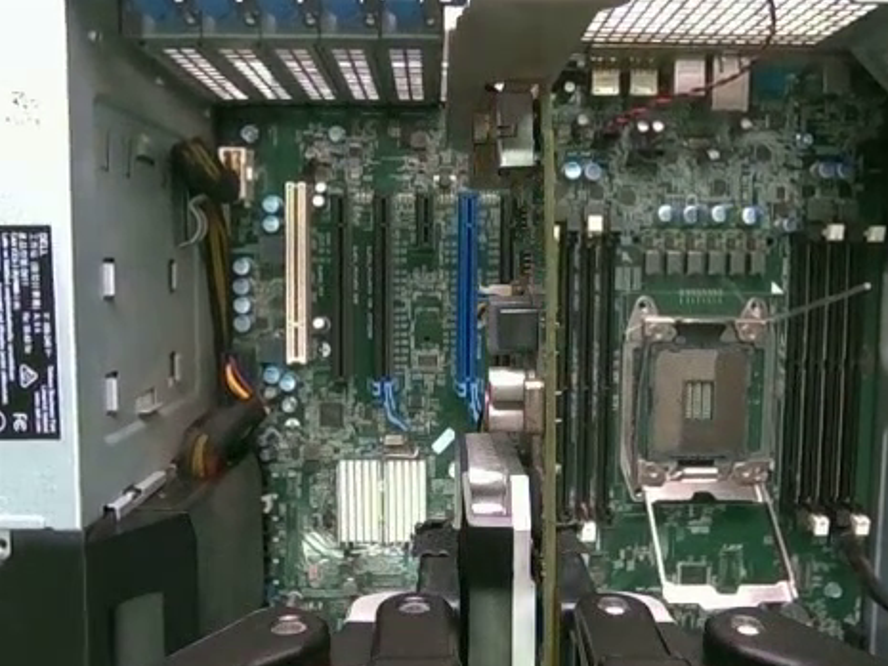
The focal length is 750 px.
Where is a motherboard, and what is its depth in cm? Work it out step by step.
Position in the image: (715, 264)
Endpoints: (237, 348), (873, 348)
Apparent span = 873 − 237 = 636 px
Physical span ≈ 31.6 cm
Distance = focal length × physical span ÷ apparent span = 750 × 31.6 ÷ 636 = 37.3 cm
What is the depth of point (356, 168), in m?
0.364
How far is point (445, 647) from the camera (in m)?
0.094
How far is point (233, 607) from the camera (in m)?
0.312
